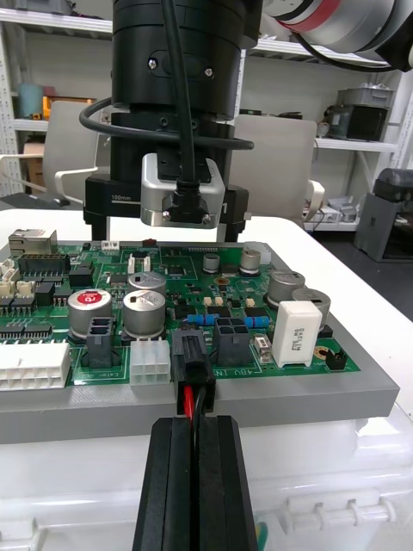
Based on this photo, what's the distance between the little black plug at 191,362 and the black socket at 231,331?
(A) 3.5 centimeters
(B) 2.3 centimeters
B
What would you say the width of the white socket at 151,362 is, in cm?
1.4 centimeters
What's the z-distance of the white socket at 151,362 from the camera?
(A) 19.3 centimeters
(B) 11.7 centimeters
B
